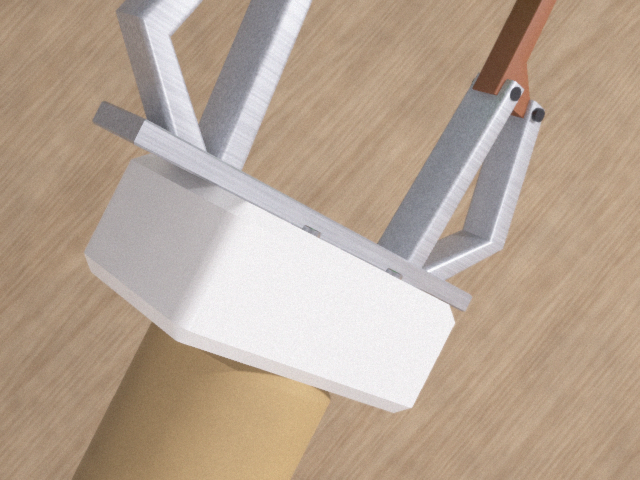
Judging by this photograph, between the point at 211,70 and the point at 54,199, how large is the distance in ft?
0.901

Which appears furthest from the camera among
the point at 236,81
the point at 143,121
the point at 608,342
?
the point at 608,342

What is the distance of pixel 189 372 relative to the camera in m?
0.214

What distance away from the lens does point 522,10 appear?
0.871 ft

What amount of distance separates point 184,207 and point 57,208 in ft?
3.343

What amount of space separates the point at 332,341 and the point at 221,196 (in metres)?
0.049

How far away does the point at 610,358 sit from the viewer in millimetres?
1152

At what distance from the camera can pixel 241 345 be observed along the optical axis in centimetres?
20.1

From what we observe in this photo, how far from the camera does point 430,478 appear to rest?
3.735ft

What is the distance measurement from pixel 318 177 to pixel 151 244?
0.971 m

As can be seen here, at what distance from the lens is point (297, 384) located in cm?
22.1

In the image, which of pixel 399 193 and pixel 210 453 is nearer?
pixel 210 453

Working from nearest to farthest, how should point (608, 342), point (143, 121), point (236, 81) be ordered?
point (143, 121) → point (236, 81) → point (608, 342)

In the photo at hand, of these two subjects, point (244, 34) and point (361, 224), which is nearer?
point (244, 34)

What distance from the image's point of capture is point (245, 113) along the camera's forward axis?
0.674 ft

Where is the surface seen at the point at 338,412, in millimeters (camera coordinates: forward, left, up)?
(1146, -24, -228)

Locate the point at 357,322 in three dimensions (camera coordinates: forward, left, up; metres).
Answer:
(0.223, -0.010, -0.021)

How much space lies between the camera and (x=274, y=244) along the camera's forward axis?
19.8cm

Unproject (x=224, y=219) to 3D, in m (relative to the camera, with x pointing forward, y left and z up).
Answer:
(0.191, 0.021, 0.005)

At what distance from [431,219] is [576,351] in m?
0.959

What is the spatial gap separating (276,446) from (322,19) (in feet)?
3.398

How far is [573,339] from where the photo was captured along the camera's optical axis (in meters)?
1.155
